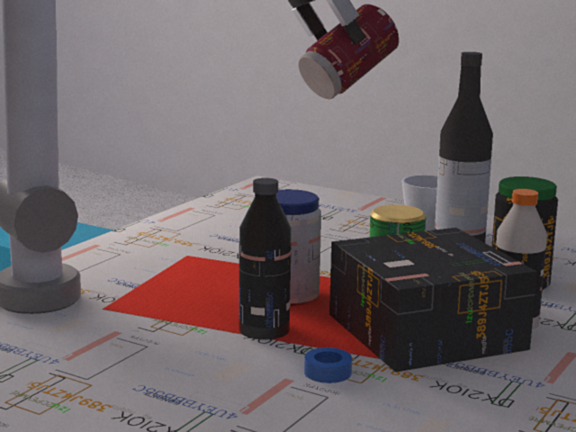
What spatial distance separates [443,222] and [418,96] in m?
2.456

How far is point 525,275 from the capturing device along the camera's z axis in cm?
121.1

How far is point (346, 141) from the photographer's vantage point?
4.208m

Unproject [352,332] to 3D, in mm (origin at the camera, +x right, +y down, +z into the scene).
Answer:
(78, 141, 1278)

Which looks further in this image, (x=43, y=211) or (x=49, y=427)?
(x=43, y=211)

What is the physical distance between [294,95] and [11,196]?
3.073 metres

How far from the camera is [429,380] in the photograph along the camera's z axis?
116.4 centimetres

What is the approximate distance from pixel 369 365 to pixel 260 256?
0.585ft

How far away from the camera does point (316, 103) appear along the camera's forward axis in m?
4.266

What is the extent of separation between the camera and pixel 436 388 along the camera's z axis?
1144 millimetres

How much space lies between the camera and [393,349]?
3.860 ft

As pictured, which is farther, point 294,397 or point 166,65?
point 166,65

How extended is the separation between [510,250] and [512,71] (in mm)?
2518

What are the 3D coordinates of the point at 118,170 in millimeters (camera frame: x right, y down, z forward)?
(-827, -222, 5133)

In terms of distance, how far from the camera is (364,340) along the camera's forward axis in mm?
1248

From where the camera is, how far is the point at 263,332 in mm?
1259

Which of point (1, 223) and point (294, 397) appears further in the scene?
point (1, 223)
